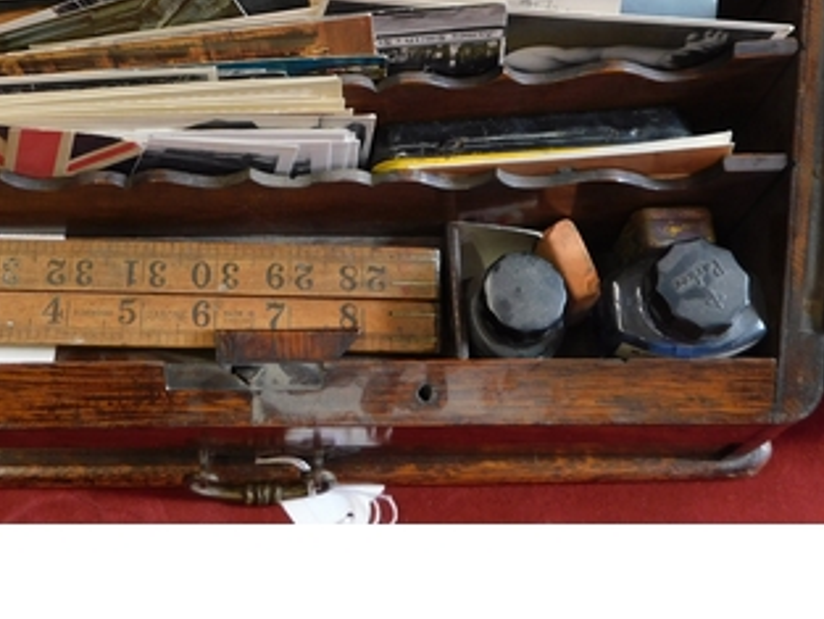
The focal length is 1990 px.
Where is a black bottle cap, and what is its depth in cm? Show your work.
Pixel: (698, 288)
Endpoints: (688, 241), (709, 335)
Size in pixels = √((709 - 688)² + (335 - 241)²) = 96 px
Actual size ≈ 3.3 cm
Distance = focal length × actual size / size in pixels = 1990 × 3.3 / 96 = 68.4 cm
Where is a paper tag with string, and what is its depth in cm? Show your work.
Pixel: (343, 507)
Endpoints: (283, 507), (396, 504)
Size in pixels = √((396 - 283)² + (507 - 504)²) = 113 px
Actual size ≈ 4.2 cm
Distance = focal length × actual size / size in pixels = 1990 × 4.2 / 113 = 74.0 cm
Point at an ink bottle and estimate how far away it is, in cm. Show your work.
Pixel: (683, 304)
Endpoints: (601, 312), (756, 298)
Size in pixels = √((756 - 601)² + (312 - 298)²) = 156 px
Actual size ≈ 5.4 cm
Distance = focal length × actual size / size in pixels = 1990 × 5.4 / 156 = 68.9 cm
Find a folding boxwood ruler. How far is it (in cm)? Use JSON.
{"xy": [103, 291], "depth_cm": 71.4}
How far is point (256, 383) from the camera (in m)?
0.692
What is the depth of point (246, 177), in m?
0.685
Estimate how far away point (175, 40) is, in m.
0.672
